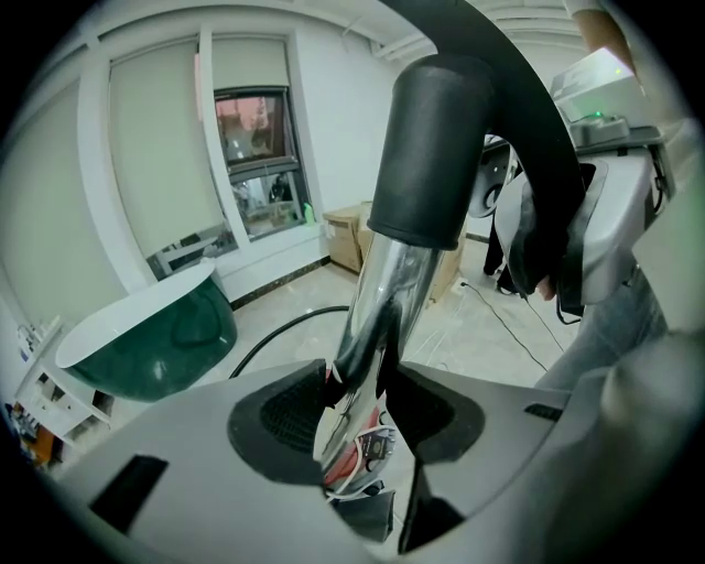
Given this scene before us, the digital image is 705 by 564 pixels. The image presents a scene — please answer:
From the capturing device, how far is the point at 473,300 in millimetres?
1056

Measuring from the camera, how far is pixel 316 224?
1628 mm

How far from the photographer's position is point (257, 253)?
1.278 m

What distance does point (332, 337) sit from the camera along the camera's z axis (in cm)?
96.8

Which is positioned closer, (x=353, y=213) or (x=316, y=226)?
(x=353, y=213)

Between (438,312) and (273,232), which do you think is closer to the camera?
(438,312)

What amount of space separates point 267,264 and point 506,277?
1985mm

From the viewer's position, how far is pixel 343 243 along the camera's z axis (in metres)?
1.427

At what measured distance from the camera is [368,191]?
5.936 feet

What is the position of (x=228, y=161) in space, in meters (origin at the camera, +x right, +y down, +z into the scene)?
(-1.096, -1.021, 1.053)

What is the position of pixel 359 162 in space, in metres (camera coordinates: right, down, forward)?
(0.050, -1.273, 1.598)

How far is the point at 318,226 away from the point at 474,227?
6.530ft

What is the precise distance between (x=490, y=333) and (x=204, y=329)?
169.5cm

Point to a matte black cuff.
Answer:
(431, 149)

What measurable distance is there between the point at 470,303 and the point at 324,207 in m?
1.502

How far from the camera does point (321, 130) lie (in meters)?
1.209

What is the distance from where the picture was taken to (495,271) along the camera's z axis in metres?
1.265

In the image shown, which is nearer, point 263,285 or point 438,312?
point 438,312

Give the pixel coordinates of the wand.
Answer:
(375, 296)
